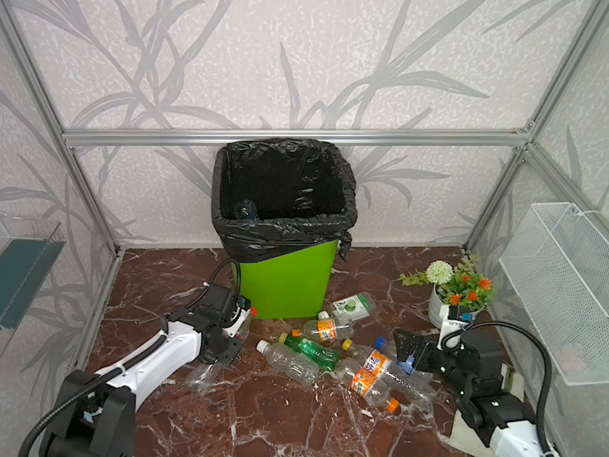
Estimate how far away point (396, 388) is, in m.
0.91
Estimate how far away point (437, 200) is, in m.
1.17
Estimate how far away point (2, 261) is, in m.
0.76
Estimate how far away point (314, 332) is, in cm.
96.7
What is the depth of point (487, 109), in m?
0.94
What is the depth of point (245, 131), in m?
0.97
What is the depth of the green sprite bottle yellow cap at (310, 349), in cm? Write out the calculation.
Edges: (280, 334), (339, 364)
Real size ~ 16.7 cm
Size in the image = sqrt((339 - 280)**2 + (364 - 334)**2) = 66 px
Focal length ~ 370 px
Distance from the camera = focal length * real size / size in the image = 370 * 16.7 / 66 = 93.6 cm
